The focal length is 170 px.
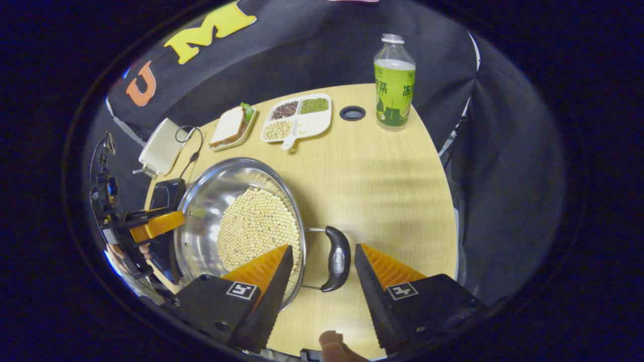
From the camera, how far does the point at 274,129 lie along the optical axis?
0.33m

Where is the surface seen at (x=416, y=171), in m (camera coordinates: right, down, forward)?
(0.148, -0.024, 0.227)

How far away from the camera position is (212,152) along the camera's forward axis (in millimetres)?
398

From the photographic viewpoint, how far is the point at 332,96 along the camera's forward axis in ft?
1.20

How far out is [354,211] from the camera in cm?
22.8

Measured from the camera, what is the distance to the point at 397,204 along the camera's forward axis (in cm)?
21.5

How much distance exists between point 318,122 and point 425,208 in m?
0.26

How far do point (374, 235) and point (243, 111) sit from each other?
0.46m

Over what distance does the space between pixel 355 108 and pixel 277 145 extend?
19.6 cm

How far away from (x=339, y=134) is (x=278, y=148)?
12.8cm

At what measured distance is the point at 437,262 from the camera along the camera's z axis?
0.16m

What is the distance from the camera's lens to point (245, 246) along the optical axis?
24.5 centimetres

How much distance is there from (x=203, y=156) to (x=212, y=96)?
1.098 feet

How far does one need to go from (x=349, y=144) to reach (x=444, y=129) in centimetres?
74.1

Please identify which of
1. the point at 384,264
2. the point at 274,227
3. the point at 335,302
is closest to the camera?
the point at 384,264

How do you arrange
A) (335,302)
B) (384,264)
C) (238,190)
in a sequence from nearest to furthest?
(384,264) → (335,302) → (238,190)

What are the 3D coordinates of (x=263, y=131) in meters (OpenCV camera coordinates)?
(-0.136, -0.139, 0.338)

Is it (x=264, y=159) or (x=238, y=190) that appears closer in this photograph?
(x=238, y=190)

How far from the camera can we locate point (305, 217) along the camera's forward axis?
24.3 cm

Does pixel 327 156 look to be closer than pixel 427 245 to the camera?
No

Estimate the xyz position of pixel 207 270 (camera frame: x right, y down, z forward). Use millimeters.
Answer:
(-230, 193, 216)

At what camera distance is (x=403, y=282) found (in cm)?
7.2

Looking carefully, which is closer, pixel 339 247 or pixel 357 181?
pixel 339 247
